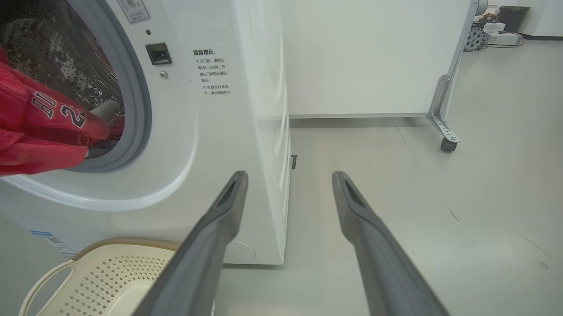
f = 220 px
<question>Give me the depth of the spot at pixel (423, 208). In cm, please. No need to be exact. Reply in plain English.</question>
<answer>The camera is 59 centimeters from the spot at pixel (423, 208).</answer>
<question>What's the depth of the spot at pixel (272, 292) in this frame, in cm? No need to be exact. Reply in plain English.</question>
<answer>I'd say 46 centimeters.</answer>
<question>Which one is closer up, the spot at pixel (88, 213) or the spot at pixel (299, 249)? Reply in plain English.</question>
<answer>The spot at pixel (88, 213), I think.</answer>
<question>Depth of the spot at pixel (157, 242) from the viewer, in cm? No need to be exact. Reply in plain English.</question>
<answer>About 42 centimeters from the camera.</answer>
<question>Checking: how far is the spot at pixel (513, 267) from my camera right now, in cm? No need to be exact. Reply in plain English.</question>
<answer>The depth is 44 centimeters.</answer>
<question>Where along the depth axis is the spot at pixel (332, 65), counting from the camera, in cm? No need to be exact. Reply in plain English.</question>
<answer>It's roughly 77 centimeters from the lens.</answer>
